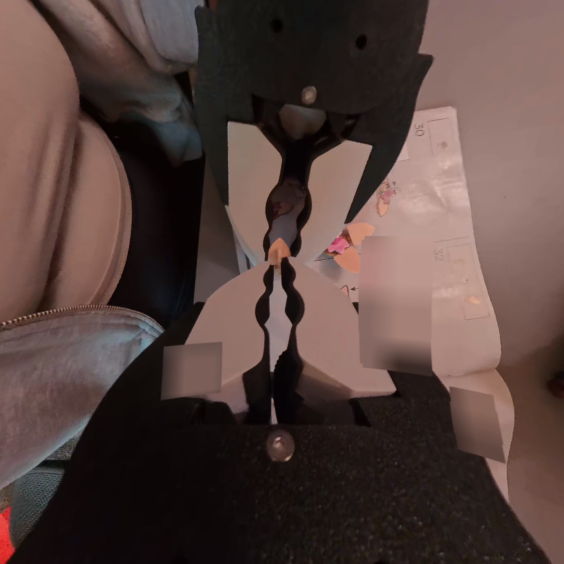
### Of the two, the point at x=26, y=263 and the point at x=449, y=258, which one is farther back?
the point at x=449, y=258

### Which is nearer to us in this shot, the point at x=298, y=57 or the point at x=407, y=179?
the point at x=298, y=57

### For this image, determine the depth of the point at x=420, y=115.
17.7 centimetres

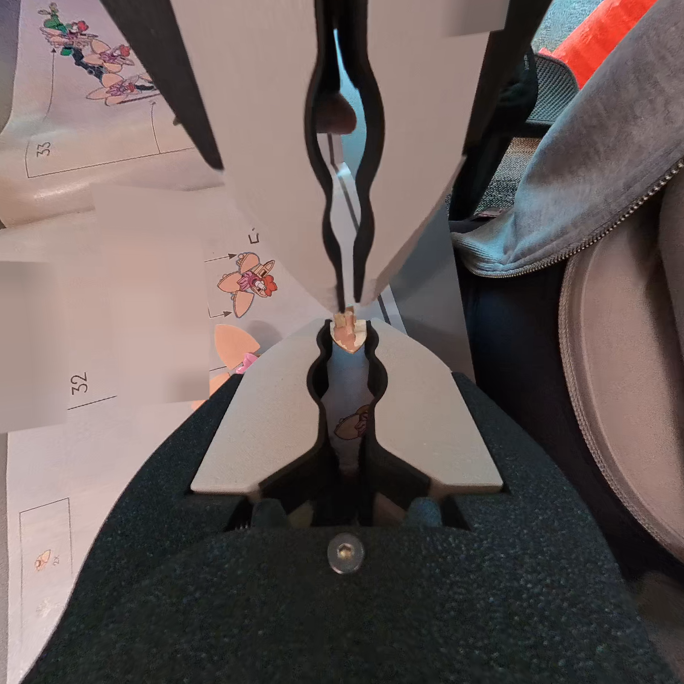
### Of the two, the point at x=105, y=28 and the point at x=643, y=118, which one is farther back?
the point at x=105, y=28

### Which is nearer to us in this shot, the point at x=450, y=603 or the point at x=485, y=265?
the point at x=450, y=603

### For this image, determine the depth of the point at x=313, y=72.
6.3 centimetres

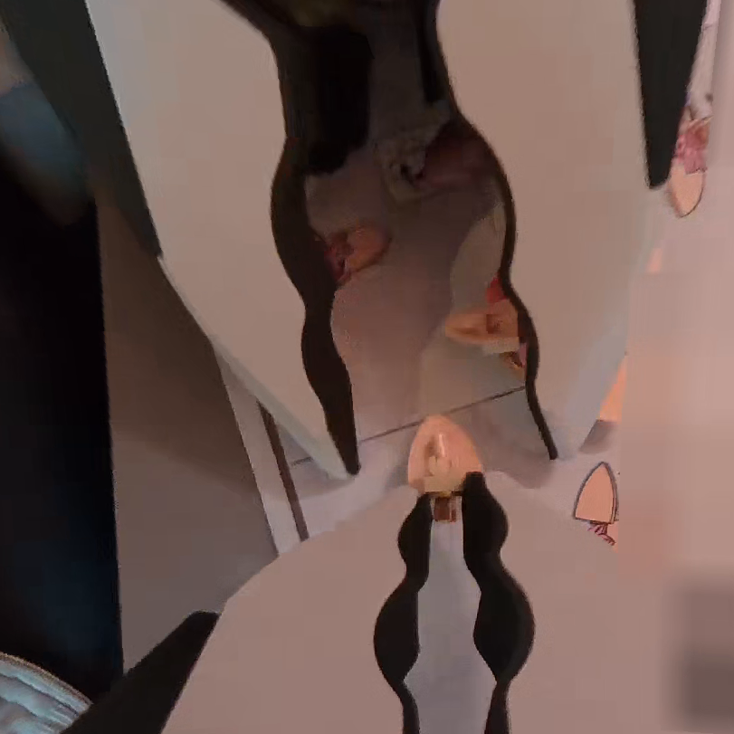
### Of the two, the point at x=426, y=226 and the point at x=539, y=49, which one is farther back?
the point at x=426, y=226

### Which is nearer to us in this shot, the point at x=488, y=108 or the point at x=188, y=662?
the point at x=188, y=662

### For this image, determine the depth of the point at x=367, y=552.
10.3 centimetres

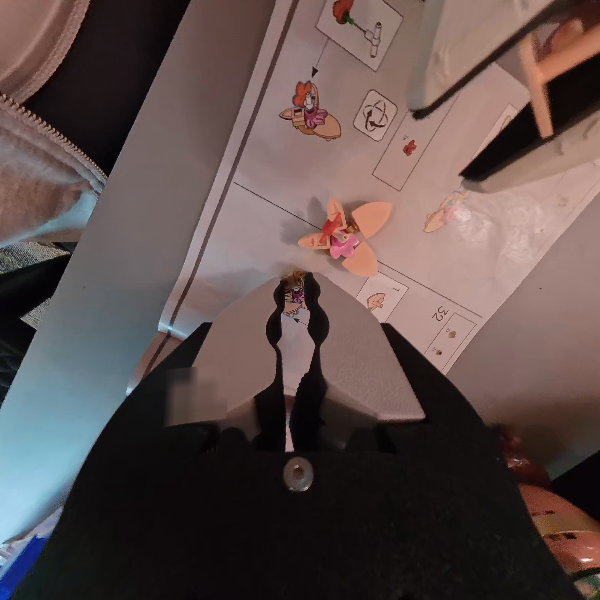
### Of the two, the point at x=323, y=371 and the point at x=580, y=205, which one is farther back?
the point at x=580, y=205

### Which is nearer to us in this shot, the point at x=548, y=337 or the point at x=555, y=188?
the point at x=555, y=188

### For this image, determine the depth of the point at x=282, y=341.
15.8 centimetres

